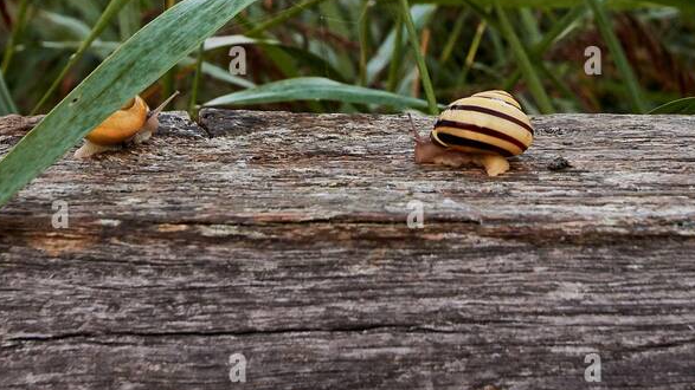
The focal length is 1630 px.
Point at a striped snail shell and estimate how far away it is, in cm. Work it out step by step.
Location: (484, 124)
Endpoints: (433, 124), (533, 125)
Apparent size = sqrt((533 - 433)^2 + (125 - 124)^2) = 100 px
Actual size ≈ 2.1 cm
Depth = focal length * actual size / apparent size = 1630 * 2.1 / 100 = 34.2 cm
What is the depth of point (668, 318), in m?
0.315
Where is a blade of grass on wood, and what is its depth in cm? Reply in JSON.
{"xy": [62, 140], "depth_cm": 29.4}
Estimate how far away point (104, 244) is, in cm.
32.6
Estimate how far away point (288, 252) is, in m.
0.323
